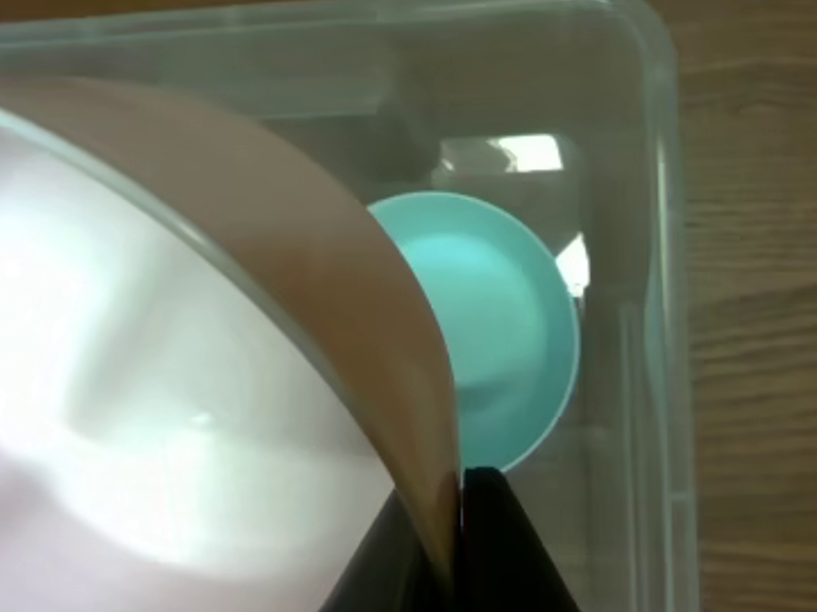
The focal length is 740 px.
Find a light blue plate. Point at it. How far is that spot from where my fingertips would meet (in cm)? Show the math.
Where the fingertips would meet: pixel (441, 512), depth ≈ 9.5 cm
Light blue plate: pixel (482, 259), depth ≈ 32.8 cm
Forward = object depth − fingertip depth = 32.8 − 9.5 = 23.3 cm
Right of the fingertips ≈ 1.8 cm
Down from the fingertips ≈ -2.7 cm
Distance = √(forward² + right² + down²) = √(23.3² + 1.8² + (-2.7)²) = 23.5 cm
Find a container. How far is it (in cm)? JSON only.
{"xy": [482, 94], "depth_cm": 30.1}
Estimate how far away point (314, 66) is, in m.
0.27
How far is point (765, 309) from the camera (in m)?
0.34
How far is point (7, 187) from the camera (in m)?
0.11
